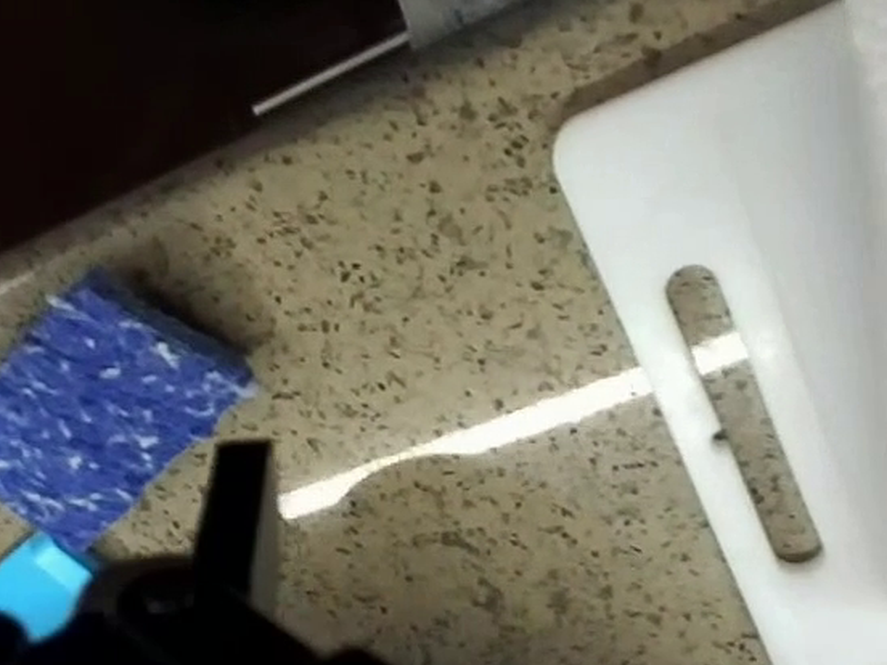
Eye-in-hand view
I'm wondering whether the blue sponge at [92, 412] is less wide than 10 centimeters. Yes.
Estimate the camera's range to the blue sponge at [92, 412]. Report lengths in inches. 15.6
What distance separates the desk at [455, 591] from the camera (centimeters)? 44.8
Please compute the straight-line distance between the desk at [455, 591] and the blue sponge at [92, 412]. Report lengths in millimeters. 153
